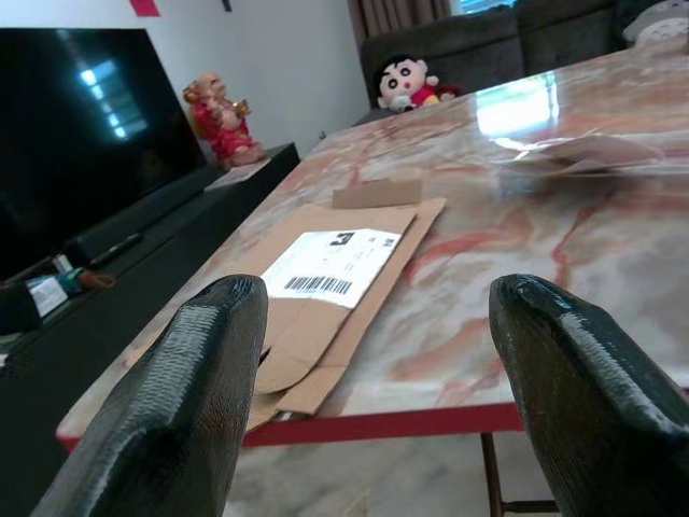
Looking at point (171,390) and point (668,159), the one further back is point (668,159).
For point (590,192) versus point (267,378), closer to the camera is point (267,378).
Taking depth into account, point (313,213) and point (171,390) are 16.1 inches apart.
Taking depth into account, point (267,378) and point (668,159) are 13.8 inches apart.
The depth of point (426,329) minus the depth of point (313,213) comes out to -8.1 inches.
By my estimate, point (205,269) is 18.2 inches from the camera.
